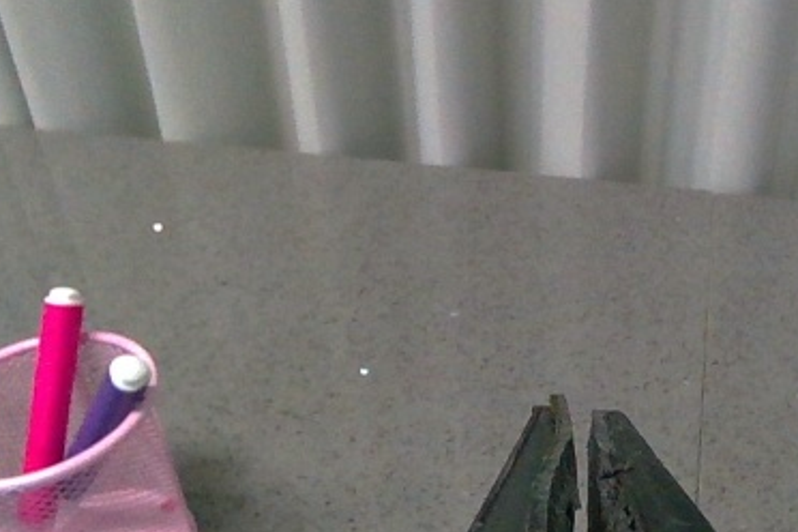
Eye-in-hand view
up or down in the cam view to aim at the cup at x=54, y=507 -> As shown by the wrist cam, the gripper reaches the cup at x=54, y=507 in aim by moving down.
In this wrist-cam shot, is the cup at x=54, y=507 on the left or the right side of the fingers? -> To reach the cup at x=54, y=507, the hand has to go left.
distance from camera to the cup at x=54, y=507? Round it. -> Seen from the camera, the cup at x=54, y=507 lies at a depth of 12 in.
